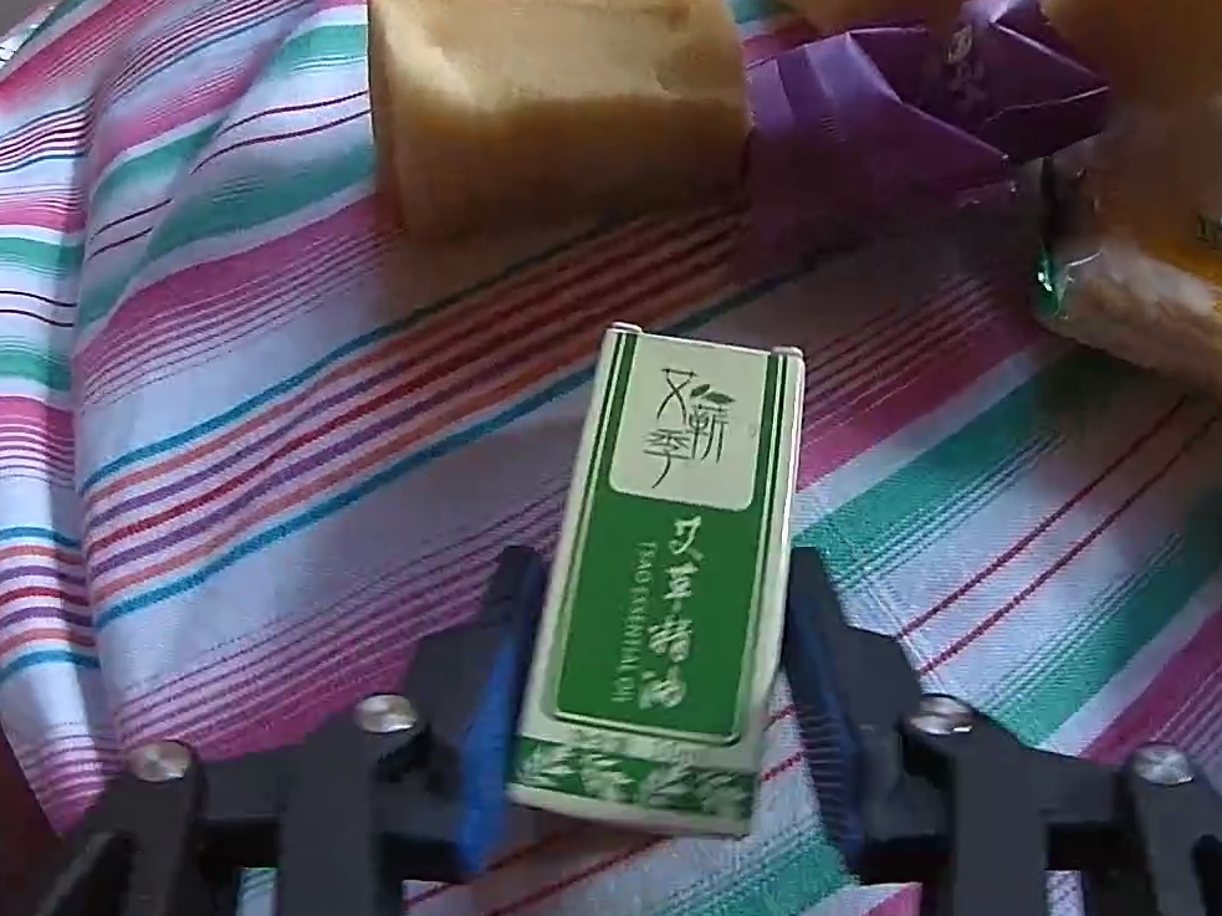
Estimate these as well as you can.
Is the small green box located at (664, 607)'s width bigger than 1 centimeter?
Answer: Yes
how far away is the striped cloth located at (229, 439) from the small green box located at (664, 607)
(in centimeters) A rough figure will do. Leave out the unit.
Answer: 10
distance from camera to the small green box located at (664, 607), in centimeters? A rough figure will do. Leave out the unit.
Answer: 10
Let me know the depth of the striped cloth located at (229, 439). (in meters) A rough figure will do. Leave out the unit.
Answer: 0.14
